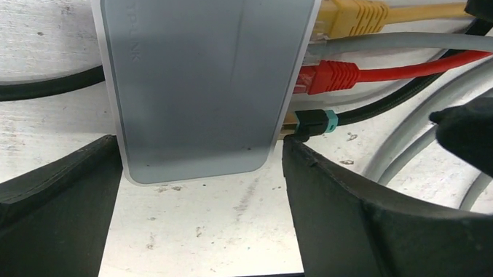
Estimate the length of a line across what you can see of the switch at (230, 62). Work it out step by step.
Real size ≈ 6.8 cm
Endpoints: (102, 62), (301, 62)
Apparent size = 301 − 102 = 199 px
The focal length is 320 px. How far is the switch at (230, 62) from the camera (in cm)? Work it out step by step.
Depth = focal length × real size ÷ apparent size = 320 × 6.8 ÷ 199 = 10.9 cm
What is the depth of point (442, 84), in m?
0.17
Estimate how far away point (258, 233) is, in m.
0.24
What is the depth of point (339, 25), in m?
0.12
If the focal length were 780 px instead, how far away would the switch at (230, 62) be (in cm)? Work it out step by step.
Depth = focal length × real size ÷ apparent size = 780 × 6.8 ÷ 199 = 26.7 cm
